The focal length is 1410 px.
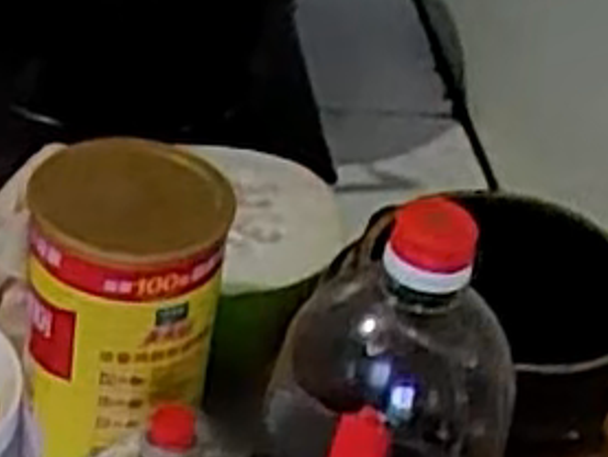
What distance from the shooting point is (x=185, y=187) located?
0.717 m

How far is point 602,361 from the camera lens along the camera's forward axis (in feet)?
2.345

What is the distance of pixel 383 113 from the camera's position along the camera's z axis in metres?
1.204

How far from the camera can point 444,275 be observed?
0.564 meters

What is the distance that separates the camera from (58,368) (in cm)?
72.4

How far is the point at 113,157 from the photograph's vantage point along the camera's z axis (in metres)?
0.736

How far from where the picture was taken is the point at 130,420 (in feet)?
2.385

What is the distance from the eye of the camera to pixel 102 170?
72.6cm

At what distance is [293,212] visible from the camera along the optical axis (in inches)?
34.86

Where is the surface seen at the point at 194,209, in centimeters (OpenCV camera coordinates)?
(-5.4, -0.9, 69.4)
